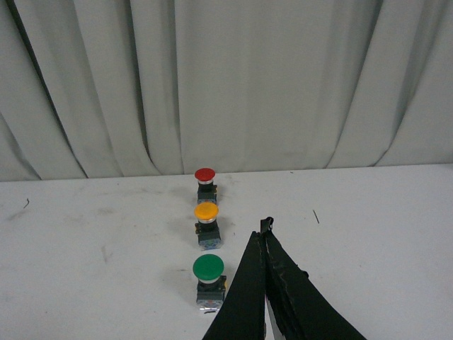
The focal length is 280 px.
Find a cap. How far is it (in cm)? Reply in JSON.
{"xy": [208, 265], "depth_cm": 34.7}
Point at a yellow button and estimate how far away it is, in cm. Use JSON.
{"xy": [207, 210], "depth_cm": 43.8}
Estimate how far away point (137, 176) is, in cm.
66.9
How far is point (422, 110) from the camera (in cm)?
57.8
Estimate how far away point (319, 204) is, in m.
0.567
